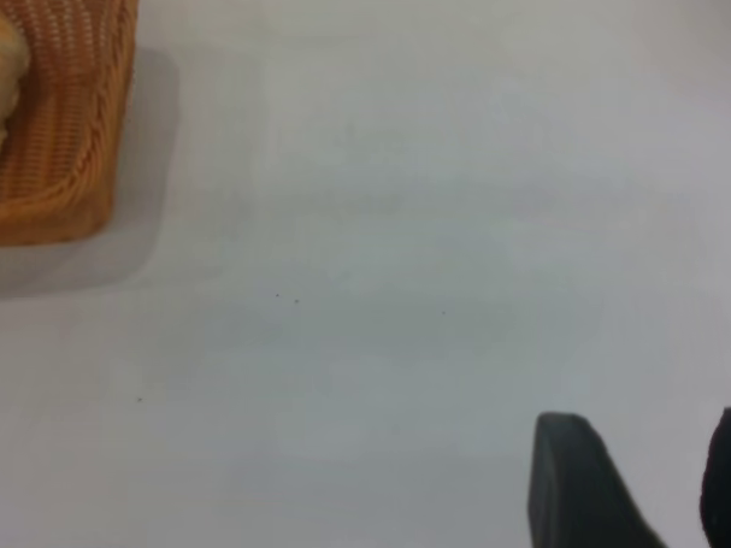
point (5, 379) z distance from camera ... 0.44 m
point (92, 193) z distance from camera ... 0.41 m
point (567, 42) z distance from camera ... 0.56 m
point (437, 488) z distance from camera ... 0.41 m
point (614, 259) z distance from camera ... 0.47 m
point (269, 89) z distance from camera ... 0.54 m
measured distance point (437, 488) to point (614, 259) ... 0.19 m
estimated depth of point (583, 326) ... 0.45 m
